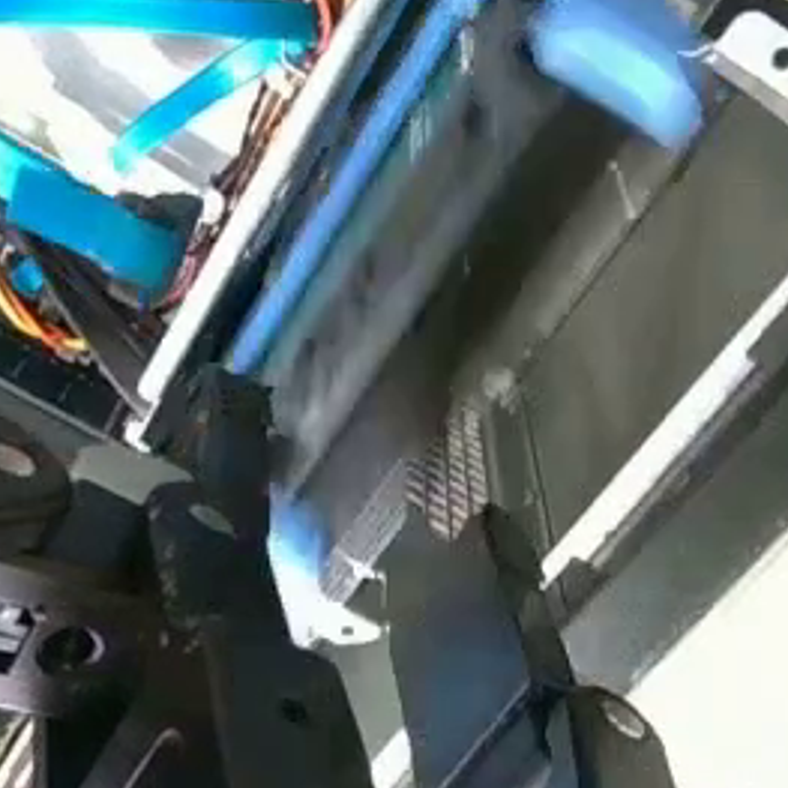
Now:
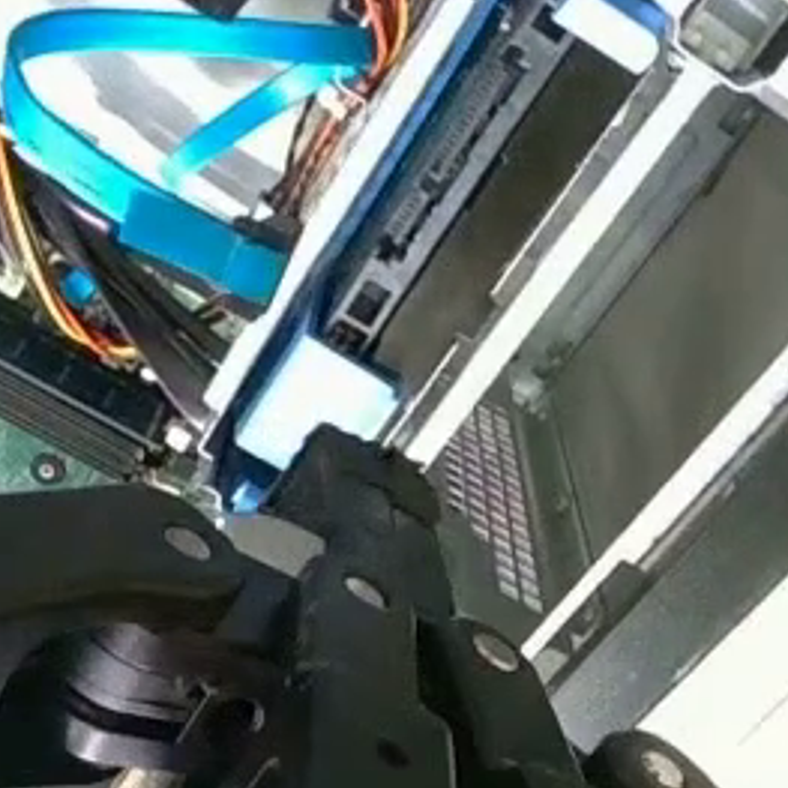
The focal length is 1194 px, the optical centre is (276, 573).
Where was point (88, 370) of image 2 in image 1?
[44, 363]
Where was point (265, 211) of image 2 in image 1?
[209, 193]
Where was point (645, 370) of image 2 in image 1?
[613, 359]
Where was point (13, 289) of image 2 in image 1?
out of view
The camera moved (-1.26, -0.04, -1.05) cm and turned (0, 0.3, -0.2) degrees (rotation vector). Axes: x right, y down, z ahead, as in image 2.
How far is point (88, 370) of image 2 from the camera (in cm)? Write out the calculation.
Same point in image 1: (44, 363)
Lens distortion: small
Corrected for the turn = (44, 363) rotated by (0, -0.3, 0.2) degrees = (38, 362)
Disparity in x = 38 - 88 = -50 px
Pixels from centre = 38 - 276 = -238 px
Depth = (focal length · move right - pixels from centre · move ahead) / disparity = (1194 · (-1.26) - (-238) · (-1.05)) / (-50) = (-1504.44 - 249.9) / (-50) = -1754.34 / (-50) = 35.1 cm
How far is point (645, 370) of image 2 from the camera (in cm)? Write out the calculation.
Same point in image 1: (613, 359)
Lens distortion: small
Corrected for the turn = (613, 359) rotated by (0, -0.3, 0.2) degrees = (607, 360)
Disparity in x = 607 - 645 = -38 px
Pixels from centre = 607 - 276 = 331 px
Depth = (focal length · move right - pixels from centre · move ahead) / disparity = (1194 · (-1.26) - 331 · (-1.05)) / (-38) = (-1504.44 - (-347.55)) / (-38) = -1156.89 / (-38) = 30.4 cm
